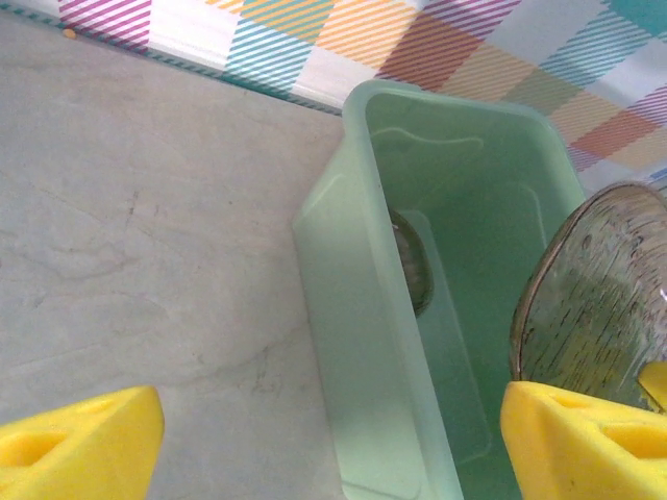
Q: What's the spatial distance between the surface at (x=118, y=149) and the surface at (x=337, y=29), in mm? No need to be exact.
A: ~268 mm.
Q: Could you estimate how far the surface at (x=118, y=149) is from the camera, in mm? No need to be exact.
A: ~409 mm.
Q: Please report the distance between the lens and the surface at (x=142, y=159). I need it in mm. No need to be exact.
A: ~416 mm.
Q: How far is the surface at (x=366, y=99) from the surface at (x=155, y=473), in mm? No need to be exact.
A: ~340 mm.
